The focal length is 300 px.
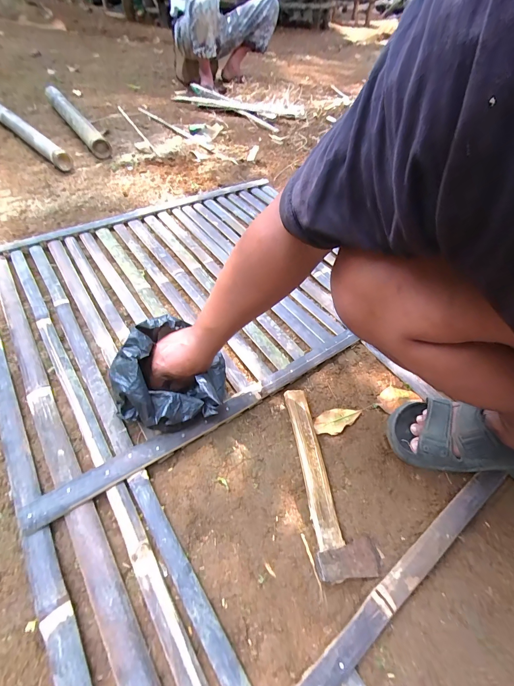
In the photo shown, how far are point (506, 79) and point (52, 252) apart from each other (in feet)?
2.919

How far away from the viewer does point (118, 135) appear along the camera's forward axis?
1281 millimetres

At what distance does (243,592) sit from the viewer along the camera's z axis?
381 millimetres

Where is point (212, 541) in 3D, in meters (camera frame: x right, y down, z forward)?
(-0.060, 0.267, 0.410)

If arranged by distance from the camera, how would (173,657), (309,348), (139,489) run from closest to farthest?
(173,657), (139,489), (309,348)

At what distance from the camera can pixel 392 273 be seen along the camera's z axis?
268 millimetres

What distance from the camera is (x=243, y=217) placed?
3.040ft

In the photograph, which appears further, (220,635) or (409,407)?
(409,407)

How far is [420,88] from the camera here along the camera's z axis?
0.149m

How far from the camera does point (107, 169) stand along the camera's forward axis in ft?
3.619

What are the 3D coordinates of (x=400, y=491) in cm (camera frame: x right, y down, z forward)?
(22.2, 23.1, 47.2)

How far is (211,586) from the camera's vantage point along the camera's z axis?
0.379 m

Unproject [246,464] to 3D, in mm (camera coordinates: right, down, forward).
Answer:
(-16, 189, 476)

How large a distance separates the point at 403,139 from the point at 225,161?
4.025ft

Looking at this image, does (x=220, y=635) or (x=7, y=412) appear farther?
(x=7, y=412)

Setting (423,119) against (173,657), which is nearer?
(423,119)

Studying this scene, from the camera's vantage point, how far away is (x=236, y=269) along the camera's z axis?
363 millimetres

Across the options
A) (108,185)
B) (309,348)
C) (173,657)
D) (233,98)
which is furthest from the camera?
(233,98)

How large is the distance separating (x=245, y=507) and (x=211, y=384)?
0.602ft

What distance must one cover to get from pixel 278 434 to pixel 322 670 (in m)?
0.273

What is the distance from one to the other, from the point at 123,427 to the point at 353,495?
0.372 m

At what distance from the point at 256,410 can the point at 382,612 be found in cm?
30.6

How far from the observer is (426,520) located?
17.70 inches
